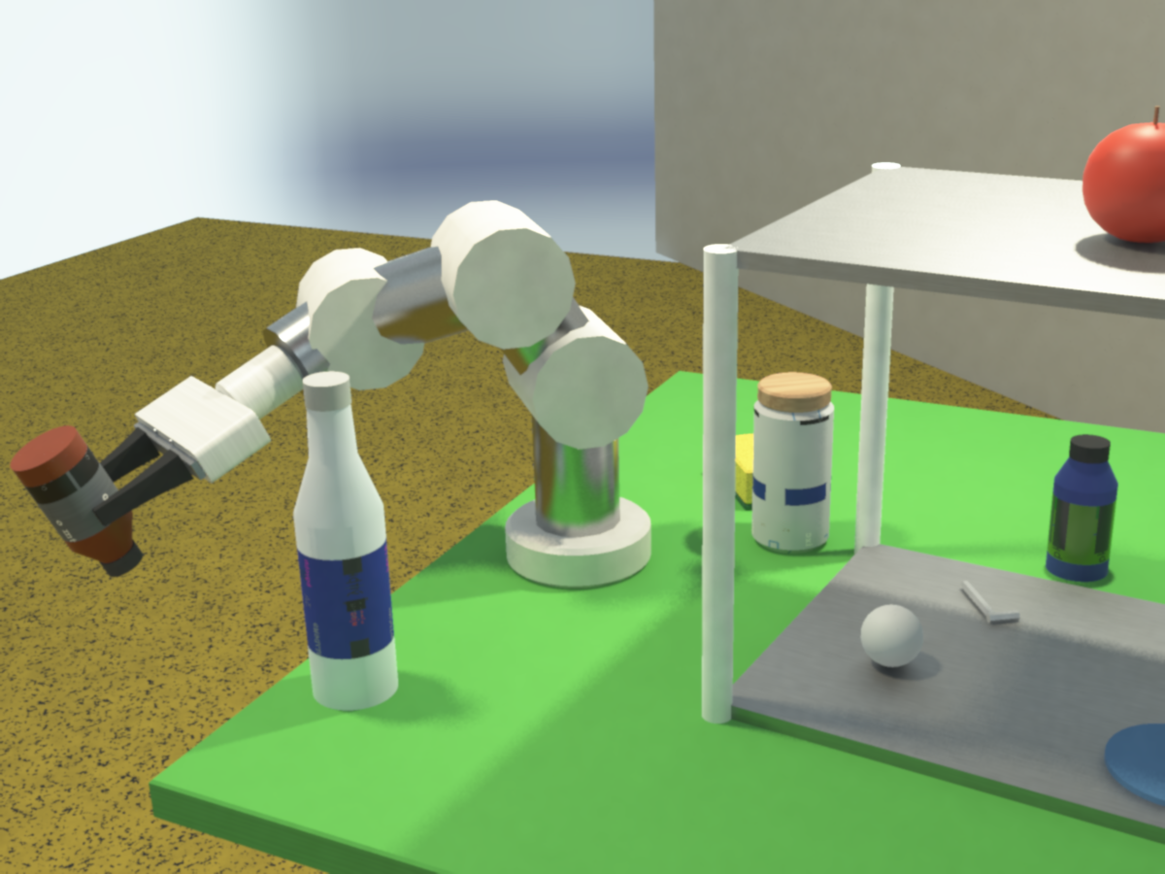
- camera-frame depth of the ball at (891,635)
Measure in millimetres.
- 983 millimeters, roughly.
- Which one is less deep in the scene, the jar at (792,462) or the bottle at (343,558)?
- The nearer one is the bottle.
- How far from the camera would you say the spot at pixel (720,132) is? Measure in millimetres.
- The depth is 5343 millimeters.
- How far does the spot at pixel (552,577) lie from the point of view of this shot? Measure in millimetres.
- Close to 1149 millimeters.
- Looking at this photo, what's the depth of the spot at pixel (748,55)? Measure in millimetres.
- 5091 millimeters from the camera.
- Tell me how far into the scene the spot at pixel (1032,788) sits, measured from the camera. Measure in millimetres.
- Roughly 870 millimeters from the viewpoint.
